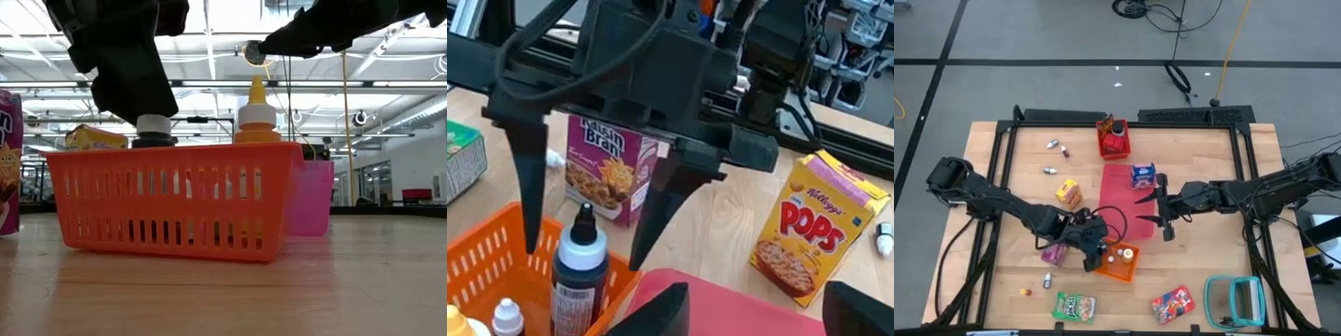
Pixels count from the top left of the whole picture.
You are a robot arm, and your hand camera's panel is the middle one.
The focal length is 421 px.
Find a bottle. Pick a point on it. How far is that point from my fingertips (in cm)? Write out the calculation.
Where the fingertips would meet: pixel (756, 298), depth ≈ 10.9 cm
Bottle: pixel (578, 271), depth ≈ 24.7 cm
Ahead = object depth - fingertip depth = 24.7 - 10.9 = 13.8 cm
Right of the fingertips ≈ -9.1 cm
Down from the fingertips ≈ 0.8 cm
Straight-line distance = √(ahead² + right² + down²) = √(13.8² + (-9.1)² + 0.8²) = 16.5 cm
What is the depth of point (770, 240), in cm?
38.6
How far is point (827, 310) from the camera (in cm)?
10.3
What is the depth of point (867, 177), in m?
0.60
